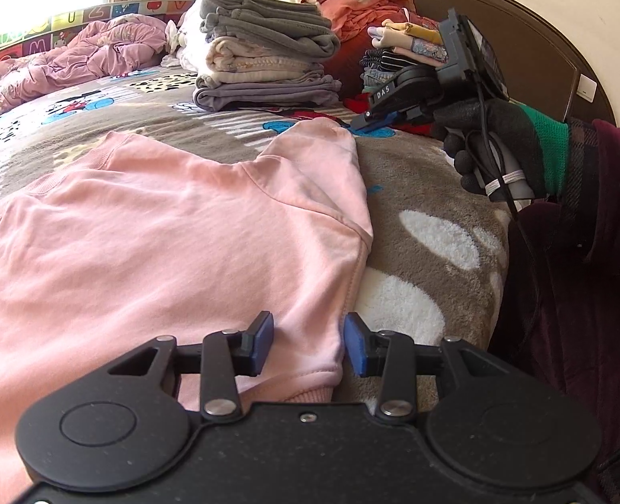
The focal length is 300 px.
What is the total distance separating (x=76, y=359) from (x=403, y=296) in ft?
0.64

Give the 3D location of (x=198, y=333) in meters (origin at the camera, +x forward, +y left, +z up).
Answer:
(0.137, 0.055, -0.040)

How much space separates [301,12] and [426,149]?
357 millimetres

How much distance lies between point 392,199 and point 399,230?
4.9 cm

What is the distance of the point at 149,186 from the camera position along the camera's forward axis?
233 mm

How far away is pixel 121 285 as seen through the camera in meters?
0.15

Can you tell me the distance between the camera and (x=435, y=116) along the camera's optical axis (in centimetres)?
25.1

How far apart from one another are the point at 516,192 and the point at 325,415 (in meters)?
0.25

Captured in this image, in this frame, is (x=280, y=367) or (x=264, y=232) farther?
(x=264, y=232)

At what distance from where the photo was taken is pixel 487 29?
2.081 ft

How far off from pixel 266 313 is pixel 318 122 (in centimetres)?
30.3

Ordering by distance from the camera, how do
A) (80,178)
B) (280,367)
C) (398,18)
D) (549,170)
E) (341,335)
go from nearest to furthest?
(280,367) → (341,335) → (549,170) → (80,178) → (398,18)

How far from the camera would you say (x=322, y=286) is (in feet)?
0.56

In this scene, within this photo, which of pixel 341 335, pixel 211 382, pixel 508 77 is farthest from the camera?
pixel 508 77

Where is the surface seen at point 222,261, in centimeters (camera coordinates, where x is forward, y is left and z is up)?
(17.8, 5.4, -0.6)

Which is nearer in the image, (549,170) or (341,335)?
(341,335)

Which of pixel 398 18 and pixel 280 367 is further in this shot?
pixel 398 18

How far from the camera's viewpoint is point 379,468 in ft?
0.14

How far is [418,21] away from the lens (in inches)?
22.99

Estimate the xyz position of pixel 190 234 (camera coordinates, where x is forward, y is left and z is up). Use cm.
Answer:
(19.1, 8.0, 1.1)

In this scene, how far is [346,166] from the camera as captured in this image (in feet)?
0.91

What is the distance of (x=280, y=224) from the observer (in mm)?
213

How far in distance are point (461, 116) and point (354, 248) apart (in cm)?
15.9
